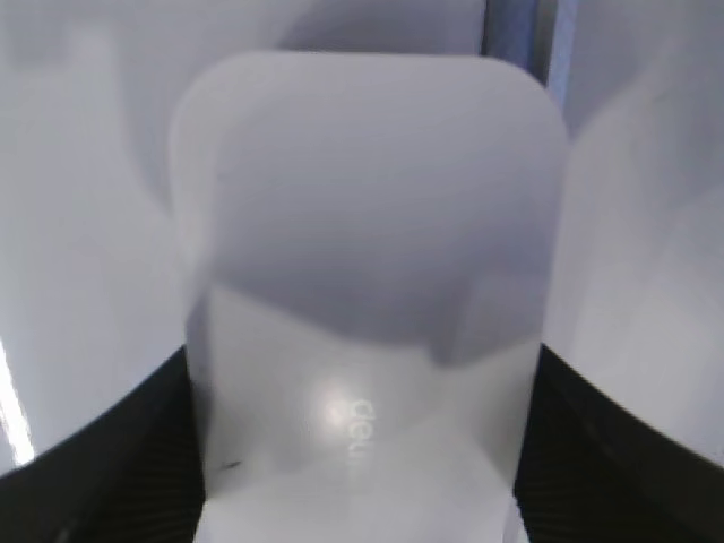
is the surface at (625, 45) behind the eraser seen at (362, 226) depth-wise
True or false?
True.
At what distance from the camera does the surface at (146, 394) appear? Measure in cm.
About 9.1 cm.
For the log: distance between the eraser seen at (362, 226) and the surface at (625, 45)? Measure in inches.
Estimated: 3.3 in.
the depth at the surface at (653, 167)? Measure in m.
It's roughly 0.140 m from the lens.
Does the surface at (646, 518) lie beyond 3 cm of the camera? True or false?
True.
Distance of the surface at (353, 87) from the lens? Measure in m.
0.081 m from the camera.
